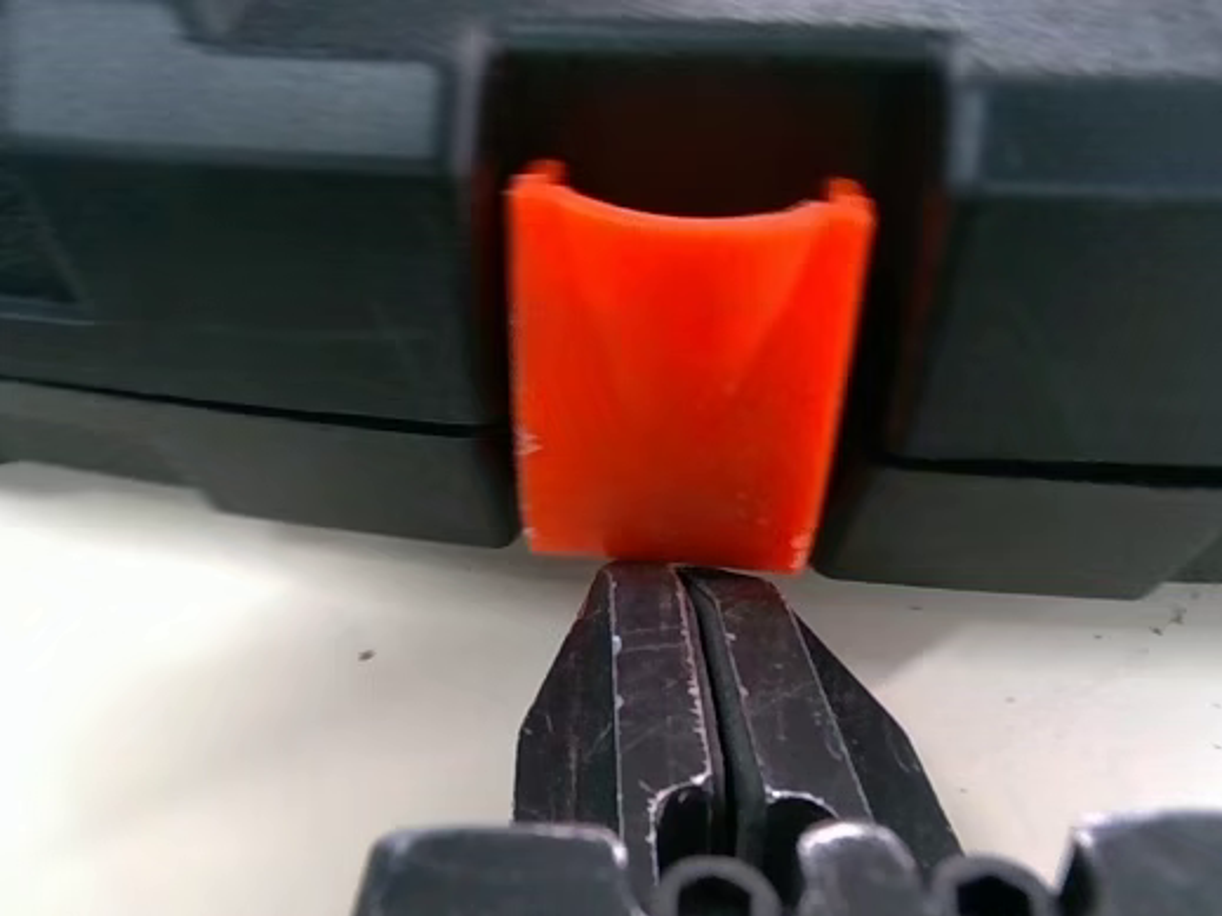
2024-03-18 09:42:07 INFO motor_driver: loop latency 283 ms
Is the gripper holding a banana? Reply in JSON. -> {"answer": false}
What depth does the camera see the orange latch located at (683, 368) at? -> 0.072 m
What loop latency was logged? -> The logged loop latency was 283 ms.
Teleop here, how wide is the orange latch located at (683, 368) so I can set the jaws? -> 0.027 m
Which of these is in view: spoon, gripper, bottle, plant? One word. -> Gripper
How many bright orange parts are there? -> Just one
